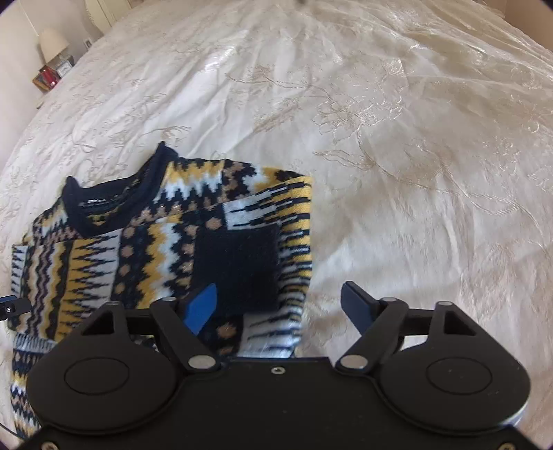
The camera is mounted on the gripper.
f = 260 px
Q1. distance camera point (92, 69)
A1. The camera is 53.3 centimeters from point (92, 69).

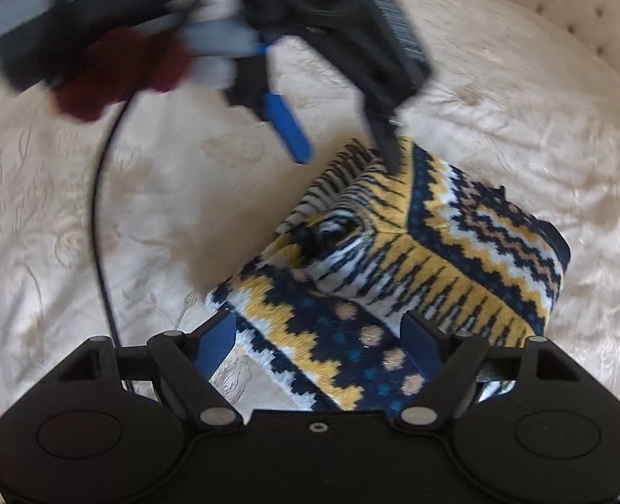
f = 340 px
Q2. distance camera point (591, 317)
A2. The camera is 24.6 centimeters from point (591, 317).

